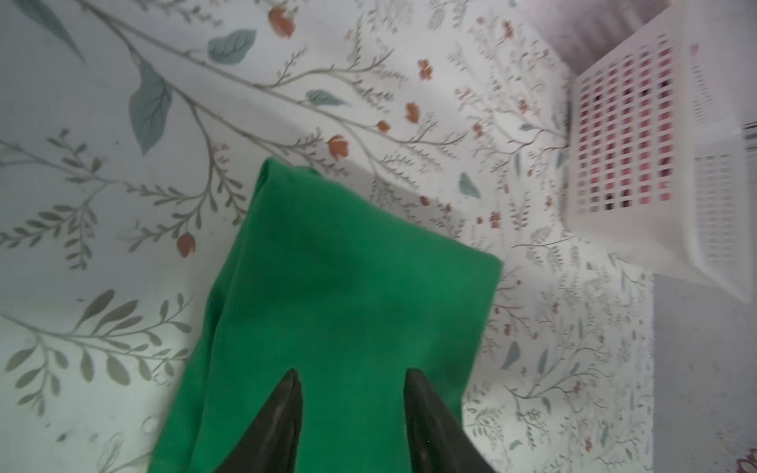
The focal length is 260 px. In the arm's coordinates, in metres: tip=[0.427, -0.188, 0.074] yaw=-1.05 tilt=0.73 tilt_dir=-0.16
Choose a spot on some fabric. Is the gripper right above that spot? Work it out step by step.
Fabric: at (351, 298)
Where the gripper would land: (311, 350)
Gap right in the picture ≈ 0.018 m
Gap up in the picture ≈ 0.024 m
Picture right, in the arm's axes = (cos(yaw), sin(yaw)) = (cos(-1.05), sin(-1.05)) = (0.498, -0.867)
Picture up, in the arm's axes = (-sin(yaw), cos(yaw)) = (0.867, 0.498)
Move = gap right × picture right + gap up × picture up = 0.018 × (0.498, -0.867) + 0.024 × (0.867, 0.498) = (0.030, -0.004) m
Goal = tip + move = (0.427, -0.188) + (0.030, -0.004) = (0.457, -0.192) m
Distance to move = √(0.030² + (-0.004)²) = 0.030 m
Lined up (within 0.02 m)? 0.030 ≥ 0.02, so no
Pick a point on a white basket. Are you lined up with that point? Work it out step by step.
White basket: at (658, 194)
Where the gripper would land: (311, 350)
Gap right in the picture ≈ 0.301 m
Gap up in the picture ≈ 0.093 m
Picture right, in the arm's axes = (cos(yaw), sin(yaw)) = (cos(-1.05), sin(-1.05)) = (0.498, -0.867)
Picture up, in the arm's axes = (-sin(yaw), cos(yaw)) = (0.867, 0.498)
Move = gap right × picture right + gap up × picture up = 0.301 × (0.498, -0.867) + 0.093 × (0.867, 0.498) = (0.231, -0.215) m
Goal = tip + move = (0.427, -0.188) + (0.231, -0.215) = (0.658, -0.403) m
Distance to move = √(0.231² + (-0.215)²) = 0.316 m
Lined up (within 0.02 m)? 0.316 ≥ 0.02, so no
